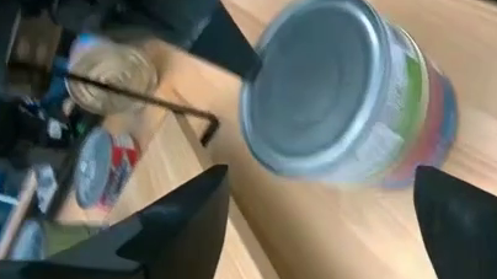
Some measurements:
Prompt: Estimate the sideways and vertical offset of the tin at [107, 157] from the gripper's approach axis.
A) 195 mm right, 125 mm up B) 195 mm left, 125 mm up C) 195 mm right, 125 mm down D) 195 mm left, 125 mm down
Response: D

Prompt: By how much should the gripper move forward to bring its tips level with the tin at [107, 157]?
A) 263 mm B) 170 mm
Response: A

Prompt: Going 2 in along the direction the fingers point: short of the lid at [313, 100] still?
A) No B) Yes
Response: B

